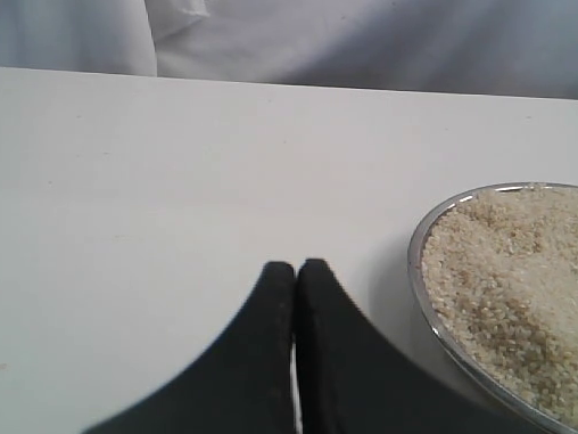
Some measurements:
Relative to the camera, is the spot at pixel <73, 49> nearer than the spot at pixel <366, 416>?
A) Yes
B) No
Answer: B)
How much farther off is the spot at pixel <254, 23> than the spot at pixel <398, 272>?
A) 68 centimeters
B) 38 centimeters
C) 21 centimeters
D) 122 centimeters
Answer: B)
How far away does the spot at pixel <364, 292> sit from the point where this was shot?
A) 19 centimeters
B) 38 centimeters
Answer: B)
